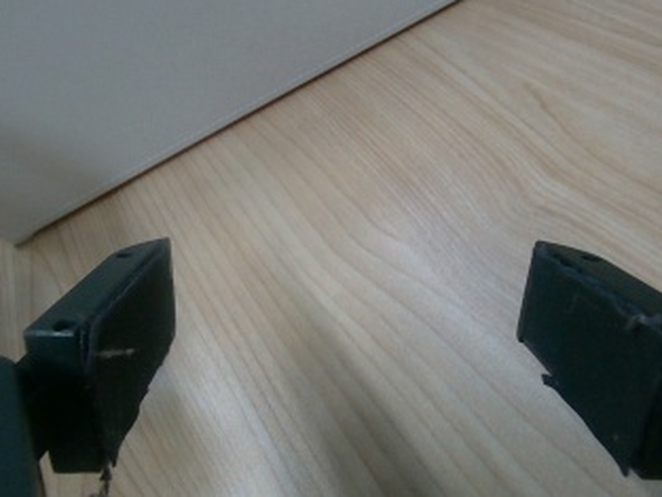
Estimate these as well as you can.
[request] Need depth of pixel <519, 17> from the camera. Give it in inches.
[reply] ~9.4 in.
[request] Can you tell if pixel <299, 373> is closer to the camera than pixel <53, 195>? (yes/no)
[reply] Yes.
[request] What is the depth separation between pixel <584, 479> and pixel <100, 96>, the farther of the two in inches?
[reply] ~2.2 in.
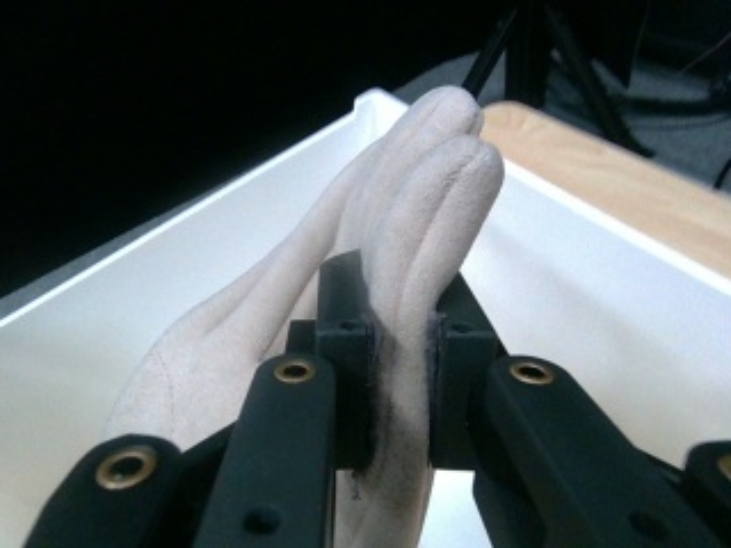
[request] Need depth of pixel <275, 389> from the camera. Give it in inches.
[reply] ~2.7 in.
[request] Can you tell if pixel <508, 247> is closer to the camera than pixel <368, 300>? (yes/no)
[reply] No.
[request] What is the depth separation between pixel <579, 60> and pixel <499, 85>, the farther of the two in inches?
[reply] ~8.9 in.
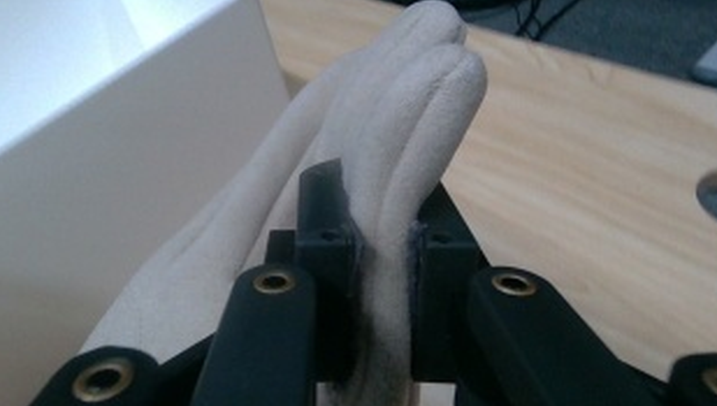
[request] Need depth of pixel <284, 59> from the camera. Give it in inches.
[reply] ~18.3 in.
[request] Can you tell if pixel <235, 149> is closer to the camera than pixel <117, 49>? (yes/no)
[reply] Yes.
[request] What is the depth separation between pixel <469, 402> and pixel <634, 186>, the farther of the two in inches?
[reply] ~9.6 in.
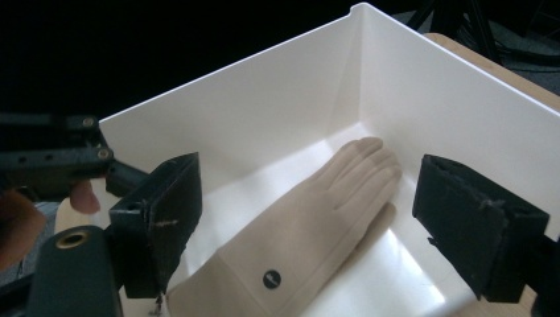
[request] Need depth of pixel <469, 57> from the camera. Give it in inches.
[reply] ~15.6 in.
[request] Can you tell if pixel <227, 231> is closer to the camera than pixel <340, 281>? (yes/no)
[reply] No.
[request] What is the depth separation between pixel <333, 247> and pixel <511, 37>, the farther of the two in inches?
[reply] ~38.7 in.
